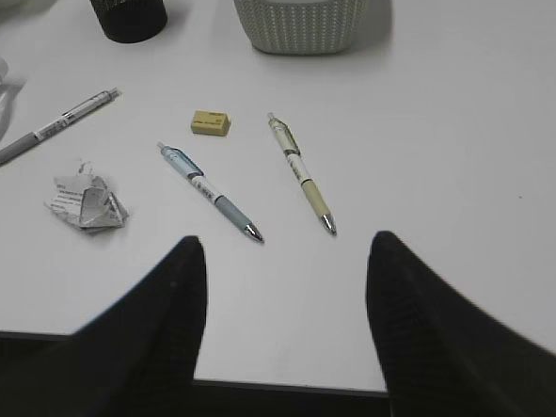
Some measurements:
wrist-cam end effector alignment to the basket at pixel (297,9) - right 17 millimeters, up 32 millimeters
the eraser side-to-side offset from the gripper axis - left 65 millimeters
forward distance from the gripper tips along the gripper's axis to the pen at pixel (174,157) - 294 millimeters
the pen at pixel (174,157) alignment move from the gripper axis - left 99 millimeters, down 88 millimeters
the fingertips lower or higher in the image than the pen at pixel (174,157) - lower
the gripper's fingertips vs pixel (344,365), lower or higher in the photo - higher
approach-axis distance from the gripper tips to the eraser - 324 millimeters
